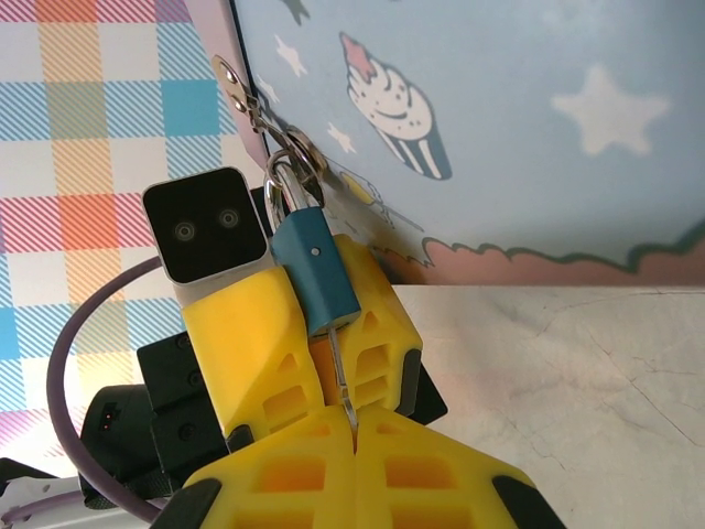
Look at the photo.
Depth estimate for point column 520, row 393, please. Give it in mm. 260 millimetres
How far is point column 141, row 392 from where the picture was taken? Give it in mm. 222 millimetres
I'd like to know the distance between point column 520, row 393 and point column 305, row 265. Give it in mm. 214 millimetres
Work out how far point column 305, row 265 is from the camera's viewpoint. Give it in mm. 96 millimetres
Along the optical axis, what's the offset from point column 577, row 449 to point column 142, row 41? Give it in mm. 469 millimetres
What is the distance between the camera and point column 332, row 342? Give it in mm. 95 millimetres
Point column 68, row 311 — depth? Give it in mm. 704 millimetres
